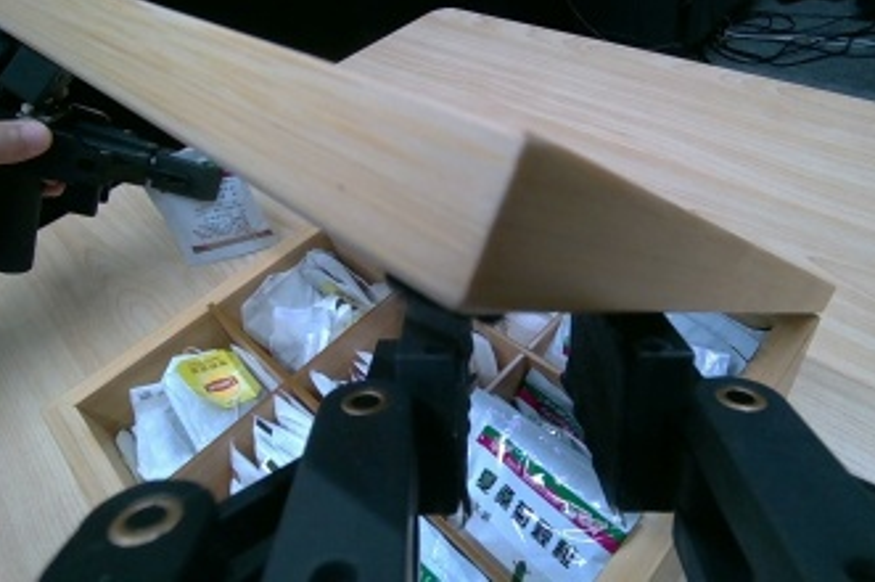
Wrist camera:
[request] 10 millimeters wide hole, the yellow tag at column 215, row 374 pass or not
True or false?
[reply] false
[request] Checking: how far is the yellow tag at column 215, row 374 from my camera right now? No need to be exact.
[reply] Around 0.26 meters.
